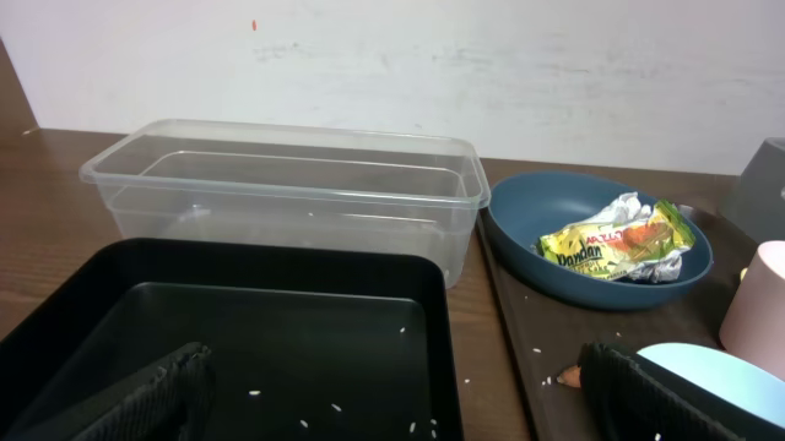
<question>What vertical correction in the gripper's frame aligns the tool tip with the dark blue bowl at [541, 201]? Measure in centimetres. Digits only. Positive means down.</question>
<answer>11</answer>
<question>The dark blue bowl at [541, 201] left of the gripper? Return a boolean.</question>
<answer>False</answer>
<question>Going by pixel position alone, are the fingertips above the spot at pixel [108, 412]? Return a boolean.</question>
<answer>True</answer>
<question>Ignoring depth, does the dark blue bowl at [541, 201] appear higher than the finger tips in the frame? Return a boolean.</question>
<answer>True</answer>
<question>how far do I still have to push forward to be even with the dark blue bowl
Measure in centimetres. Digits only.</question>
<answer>35</answer>
